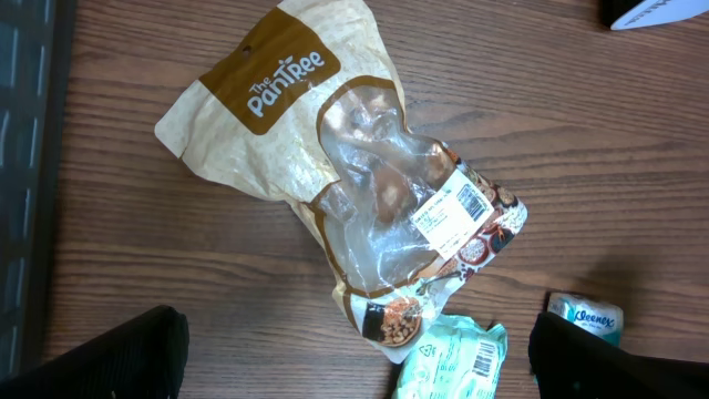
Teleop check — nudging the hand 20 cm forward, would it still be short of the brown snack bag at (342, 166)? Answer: no
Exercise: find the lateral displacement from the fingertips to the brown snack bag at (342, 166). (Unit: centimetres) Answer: left by 0.7 cm
